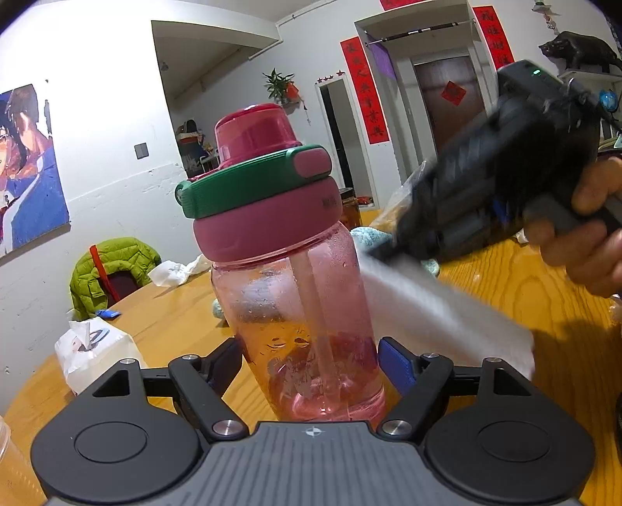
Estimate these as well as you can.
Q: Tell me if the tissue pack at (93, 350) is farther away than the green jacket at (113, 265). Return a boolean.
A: false
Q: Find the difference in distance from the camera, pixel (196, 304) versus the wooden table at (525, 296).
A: 222 millimeters
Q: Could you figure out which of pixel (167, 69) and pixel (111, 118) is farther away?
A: pixel (167, 69)
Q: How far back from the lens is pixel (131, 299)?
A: 605 millimeters
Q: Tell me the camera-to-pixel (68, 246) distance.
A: 1147 millimeters
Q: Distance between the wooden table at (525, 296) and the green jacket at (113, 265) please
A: 1580 millimeters
